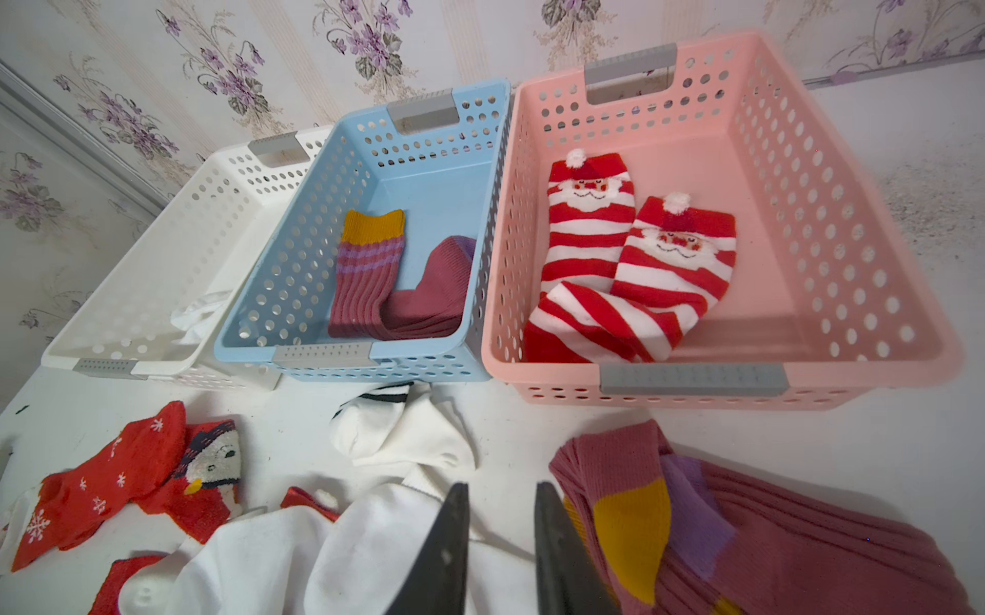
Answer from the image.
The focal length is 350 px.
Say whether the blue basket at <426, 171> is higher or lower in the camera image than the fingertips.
higher
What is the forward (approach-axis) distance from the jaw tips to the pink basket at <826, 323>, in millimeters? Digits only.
127
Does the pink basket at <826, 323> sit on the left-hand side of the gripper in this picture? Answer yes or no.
no
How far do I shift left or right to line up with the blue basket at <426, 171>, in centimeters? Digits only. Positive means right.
-9.4
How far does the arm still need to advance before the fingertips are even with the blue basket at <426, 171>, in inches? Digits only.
16.2
